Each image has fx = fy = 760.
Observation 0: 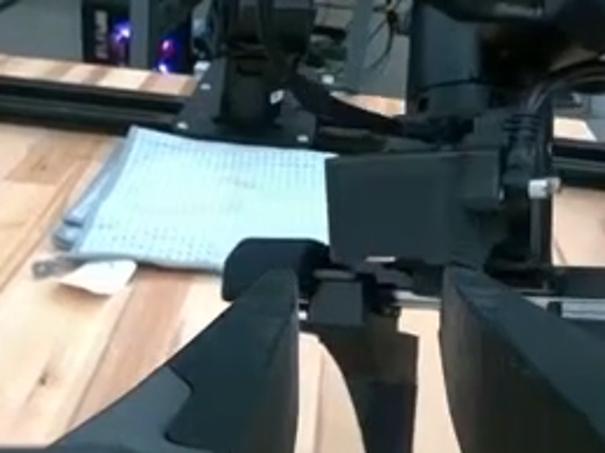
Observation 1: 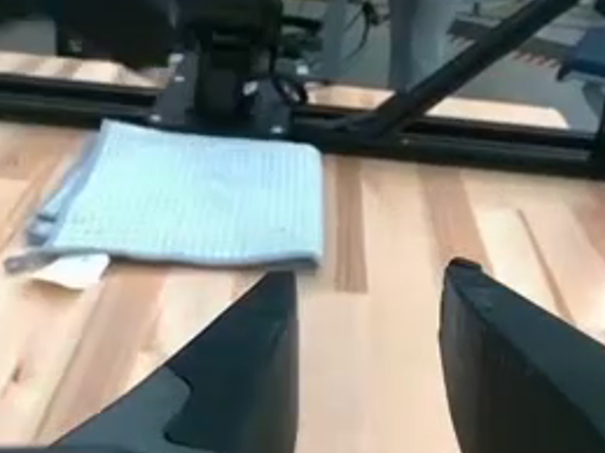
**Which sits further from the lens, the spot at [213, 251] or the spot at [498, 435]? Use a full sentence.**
Between the spot at [498, 435] and the spot at [213, 251], the greater distance from the camera belongs to the spot at [213, 251].

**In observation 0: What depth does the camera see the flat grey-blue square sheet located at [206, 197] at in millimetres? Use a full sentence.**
The distance from the camera to the flat grey-blue square sheet located at [206, 197] comes out to 599 mm.

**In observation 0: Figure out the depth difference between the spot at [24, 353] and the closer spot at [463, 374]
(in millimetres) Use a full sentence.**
The difference in camera distance, the spot at [24, 353] minus the spot at [463, 374], is 342 mm.

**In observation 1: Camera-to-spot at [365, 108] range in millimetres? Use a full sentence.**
The distance between the lens and the spot at [365, 108] is 790 mm.

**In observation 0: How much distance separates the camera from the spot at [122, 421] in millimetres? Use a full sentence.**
The spot at [122, 421] is at a depth of 64 mm.

